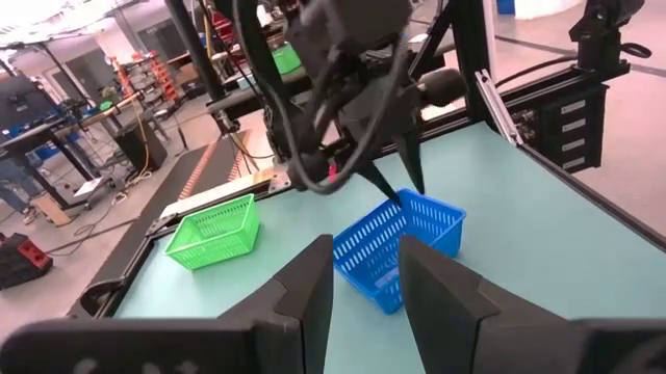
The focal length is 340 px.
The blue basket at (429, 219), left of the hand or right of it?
Right
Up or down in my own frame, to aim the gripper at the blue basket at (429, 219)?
Down
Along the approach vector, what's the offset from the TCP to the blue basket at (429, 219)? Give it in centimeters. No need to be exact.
29 centimeters
